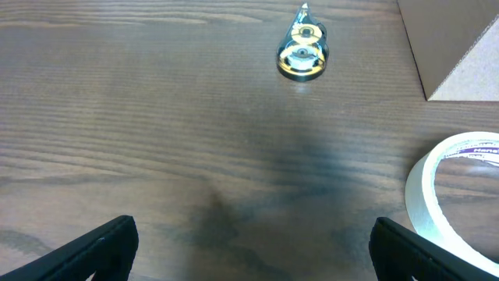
(1) what's the forward distance to the white tape roll at pixel (473,144) from the fingertips along the approach axis
1) 7.8 cm
2) 15.1 cm
Solution: 1)
(2) How much lateral travel brings the tool tip in line with the white tape roll at pixel (473,144)?
1) 14.8 cm left
2) 14.8 cm right
Solution: 2)
